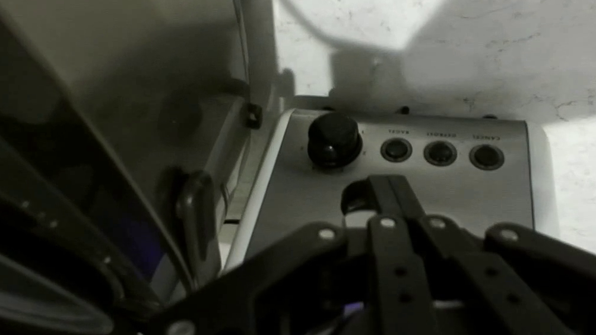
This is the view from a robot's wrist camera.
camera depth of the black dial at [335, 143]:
23 cm
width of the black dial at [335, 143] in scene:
3 cm
